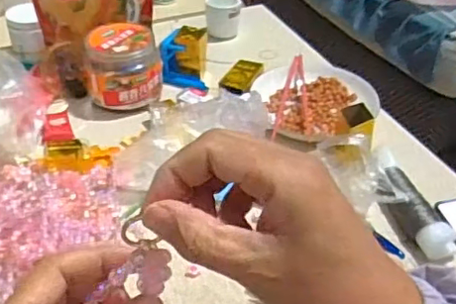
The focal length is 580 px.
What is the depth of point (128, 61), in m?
0.834
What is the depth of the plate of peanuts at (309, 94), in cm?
91.5
